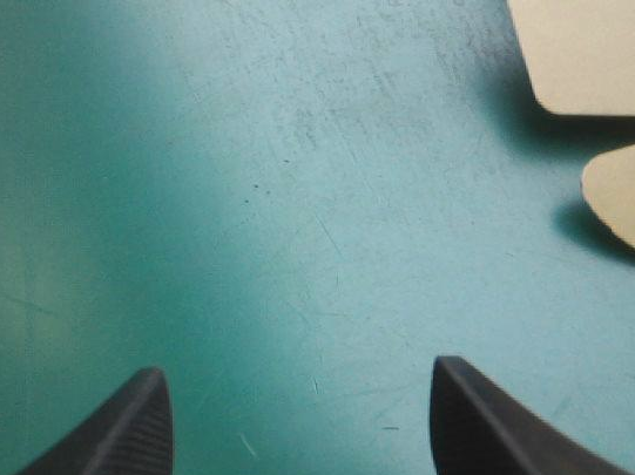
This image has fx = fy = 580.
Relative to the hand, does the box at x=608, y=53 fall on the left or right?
right
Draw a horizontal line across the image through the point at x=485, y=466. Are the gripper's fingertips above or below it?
above
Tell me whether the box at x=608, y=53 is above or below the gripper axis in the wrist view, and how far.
57 mm up
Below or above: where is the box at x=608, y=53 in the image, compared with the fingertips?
above
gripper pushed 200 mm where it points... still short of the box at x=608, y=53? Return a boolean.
true
